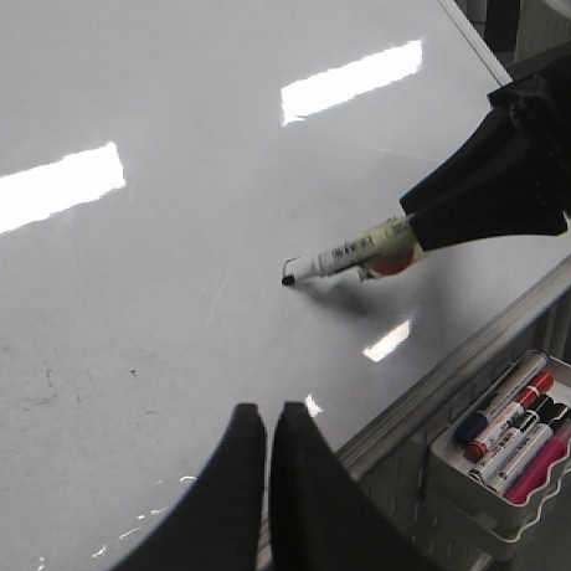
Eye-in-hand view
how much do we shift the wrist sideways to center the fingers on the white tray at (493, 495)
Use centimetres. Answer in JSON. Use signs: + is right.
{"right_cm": 18.1}

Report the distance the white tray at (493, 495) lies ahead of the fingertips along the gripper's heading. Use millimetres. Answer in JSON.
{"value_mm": 293}

